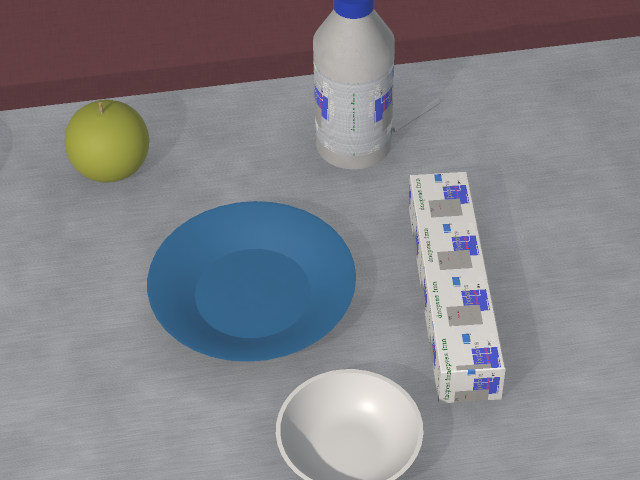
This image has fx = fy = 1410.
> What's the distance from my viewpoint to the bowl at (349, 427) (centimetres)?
approx. 93.7 centimeters
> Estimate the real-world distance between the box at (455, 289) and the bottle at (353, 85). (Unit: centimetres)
approx. 17.5 centimeters
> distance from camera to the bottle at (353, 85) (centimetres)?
approx. 103.6 centimeters
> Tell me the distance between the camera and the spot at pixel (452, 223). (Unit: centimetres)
approx. 101.3 centimeters
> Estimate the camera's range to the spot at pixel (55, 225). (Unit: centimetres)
approx. 106.8 centimeters
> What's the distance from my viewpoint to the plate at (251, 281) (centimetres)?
approx. 102.3 centimeters
